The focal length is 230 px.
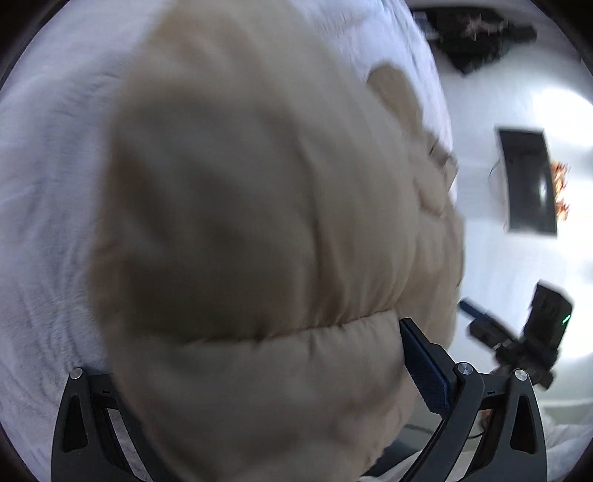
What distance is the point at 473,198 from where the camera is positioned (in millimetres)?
1257

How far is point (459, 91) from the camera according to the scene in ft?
3.744

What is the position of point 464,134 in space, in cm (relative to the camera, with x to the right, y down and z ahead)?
(126.1, -88.9, 122.2)

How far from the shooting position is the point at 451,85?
3.862ft

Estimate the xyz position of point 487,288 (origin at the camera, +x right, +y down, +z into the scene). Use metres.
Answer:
(1.348, 0.255, 1.204)

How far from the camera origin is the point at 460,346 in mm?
1293

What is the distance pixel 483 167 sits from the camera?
1.169 metres

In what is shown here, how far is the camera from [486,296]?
1213mm

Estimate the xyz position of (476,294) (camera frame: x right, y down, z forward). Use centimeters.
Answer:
(129.6, 30.6, 127.5)

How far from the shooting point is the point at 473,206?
1.263 meters

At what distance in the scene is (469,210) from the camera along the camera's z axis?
4.234ft

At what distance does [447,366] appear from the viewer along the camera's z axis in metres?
0.065
